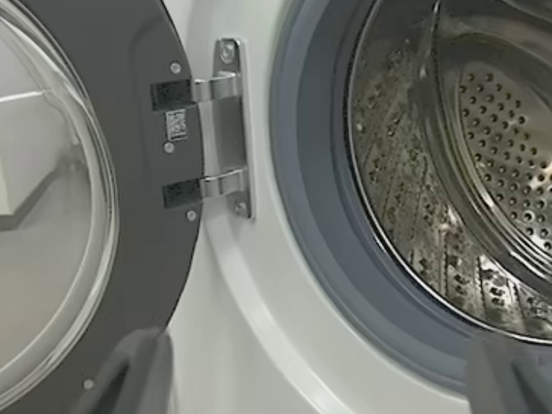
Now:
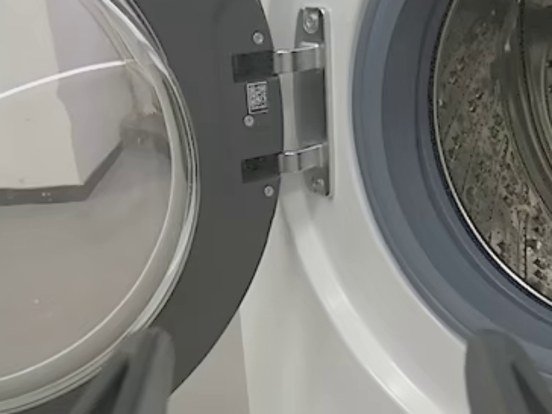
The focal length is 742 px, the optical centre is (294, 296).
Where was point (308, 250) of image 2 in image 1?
[232, 272]
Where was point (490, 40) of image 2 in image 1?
[406, 67]
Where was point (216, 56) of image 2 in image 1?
[134, 86]
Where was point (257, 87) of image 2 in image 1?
[176, 115]
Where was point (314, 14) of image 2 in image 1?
[230, 45]
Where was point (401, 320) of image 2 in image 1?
[325, 337]
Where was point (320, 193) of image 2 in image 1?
[243, 216]
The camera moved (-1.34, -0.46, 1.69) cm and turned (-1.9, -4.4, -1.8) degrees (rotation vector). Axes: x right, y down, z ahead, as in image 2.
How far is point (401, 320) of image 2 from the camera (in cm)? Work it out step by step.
Match in image 1: (325, 337)
Lens distortion: small
Without the rotation = (325, 337) rotated by (1.9, 4.4, 1.8) degrees = (381, 314)
Parallax in x = 381 − 401 = -20 px
Pixels from centre = 381 − 294 = 87 px
Depth = (focal length × move right − pixels from centre × move ahead) / parallax = (742 × (-1.34) − 87 × 1.69) / (-20) = (-994.28 − 147.03) / (-20) = -1141.31 / (-20) = 57.1 cm
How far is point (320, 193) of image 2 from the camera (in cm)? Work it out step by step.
Match in image 1: (243, 216)
Lens distortion: small
Without the rotation = (243, 216) rotated by (1.9, 4.4, 1.8) degrees = (303, 191)
Parallax in x = 303 − 320 = -17 px
Pixels from centre = 303 − 294 = 9 px
Depth = (focal length × move right − pixels from centre × move ahead) / parallax = (742 × (-1.34) − 9 × 1.69) / (-17) = (-994.28 − 15.21) / (-17) = -1009.49 / (-17) = 59.4 cm
